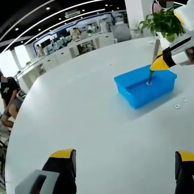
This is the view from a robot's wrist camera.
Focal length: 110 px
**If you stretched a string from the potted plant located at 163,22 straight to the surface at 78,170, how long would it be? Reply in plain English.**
Best guess: 798 mm.

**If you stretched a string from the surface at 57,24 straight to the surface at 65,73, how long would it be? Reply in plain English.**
Best guess: 5409 mm.

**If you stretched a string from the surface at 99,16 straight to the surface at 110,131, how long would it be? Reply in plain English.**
Best guess: 5982 mm.

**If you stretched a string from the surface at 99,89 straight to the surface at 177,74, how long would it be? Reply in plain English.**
Best guess: 322 mm.

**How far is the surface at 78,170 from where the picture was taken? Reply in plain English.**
I'd say 200 mm.

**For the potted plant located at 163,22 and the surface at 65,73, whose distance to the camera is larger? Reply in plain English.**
My answer is the surface at 65,73.

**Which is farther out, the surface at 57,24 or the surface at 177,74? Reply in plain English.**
Looks like the surface at 57,24.

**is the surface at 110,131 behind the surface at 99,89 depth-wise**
nope

